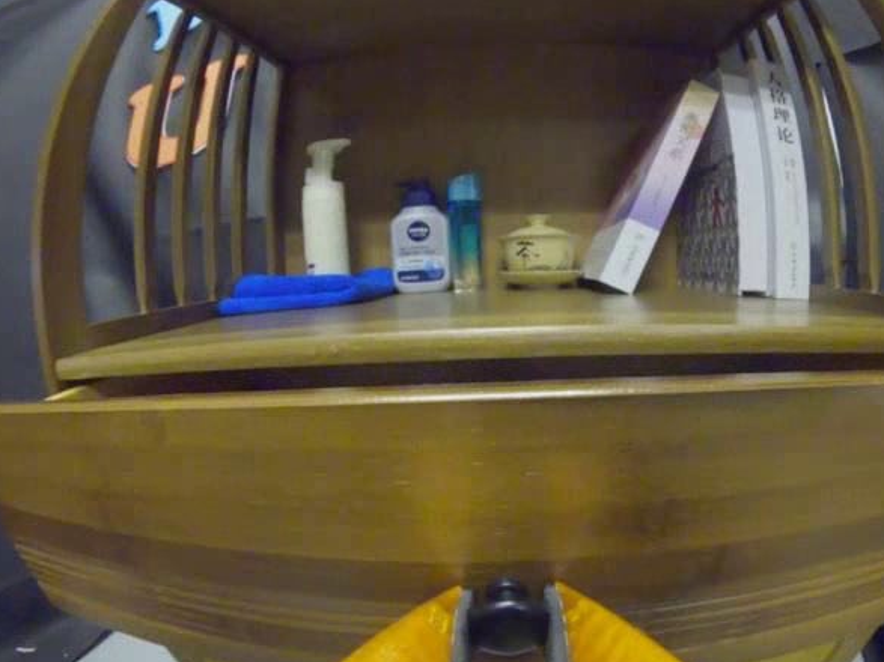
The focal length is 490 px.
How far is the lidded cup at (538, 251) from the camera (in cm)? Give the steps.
True size ≈ 7.5 cm
Opposite edges: (501, 253), (576, 249)
Size in the image = √((576 − 501)² + (253 − 249)²) = 75 px
Distance = focal length × true size / size in the image = 490 × 7.5 / 75 = 49.0 cm
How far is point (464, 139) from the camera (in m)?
0.48
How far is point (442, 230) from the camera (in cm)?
48.5
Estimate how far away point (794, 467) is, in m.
0.15
